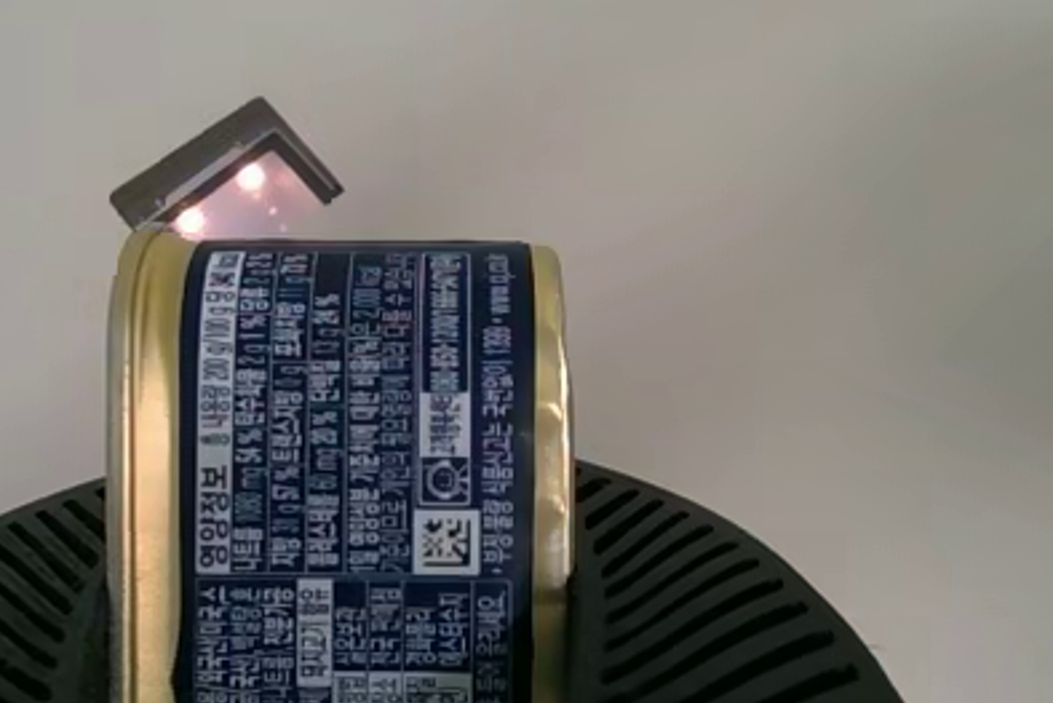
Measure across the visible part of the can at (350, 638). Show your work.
Real size ≈ 4.5 cm
Edges: (113, 638), (562, 638)
Size in the image = 562 - 113 = 449 px
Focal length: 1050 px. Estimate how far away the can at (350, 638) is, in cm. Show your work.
Distance from the camera = focal length · real size / size in the image = 1050 · 4.5 / 449 = 10.5 cm
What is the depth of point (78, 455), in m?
0.31
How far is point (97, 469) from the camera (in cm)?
31.0
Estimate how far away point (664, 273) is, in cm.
31.8
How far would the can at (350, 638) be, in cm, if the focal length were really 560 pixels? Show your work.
Distance from the camera = focal length · real size / size in the image = 560 · 4.5 / 449 = 5.6 cm
